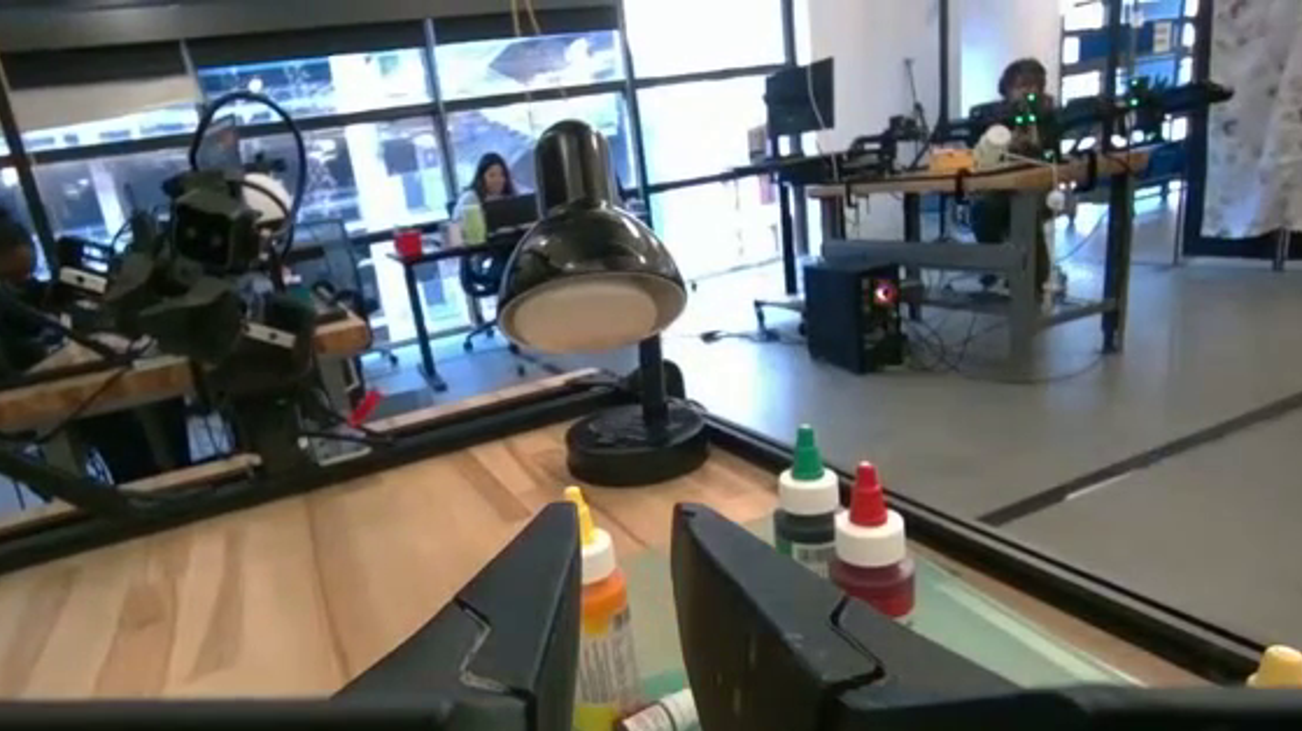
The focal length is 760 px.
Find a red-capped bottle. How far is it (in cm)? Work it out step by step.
Pixel: (874, 571)
Opposite edges: (837, 540), (904, 540)
Apparent size = 904 - 837 = 67 px
True size ≈ 2.6 cm
Depth = focal length * true size / apparent size = 760 * 2.6 / 67 = 29.5 cm
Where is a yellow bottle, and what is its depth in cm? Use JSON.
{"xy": [609, 694], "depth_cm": 34.2}
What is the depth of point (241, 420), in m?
0.703
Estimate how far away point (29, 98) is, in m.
3.490
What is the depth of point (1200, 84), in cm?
350.3
